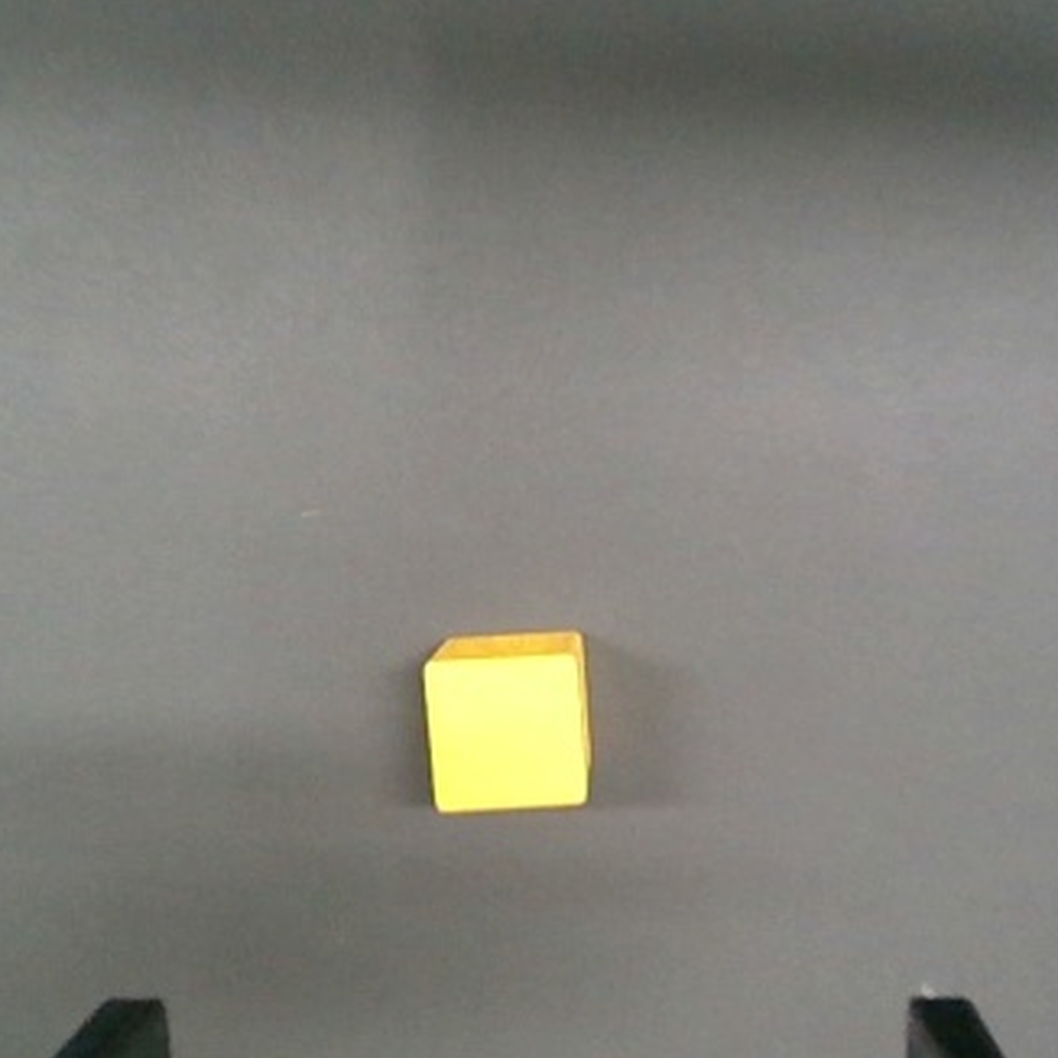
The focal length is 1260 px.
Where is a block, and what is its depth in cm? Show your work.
Location: (511, 748)
Edges: (431, 726), (589, 717)
Size in pixels = √((589 − 431)² + (726 − 717)²) = 158 px
Real size ≈ 5.1 cm
Depth = focal length × real size / size in pixels = 1260 × 5.1 / 158 = 40.7 cm
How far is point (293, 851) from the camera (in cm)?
46.0
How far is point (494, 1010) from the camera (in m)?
0.47
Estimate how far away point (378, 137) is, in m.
0.43
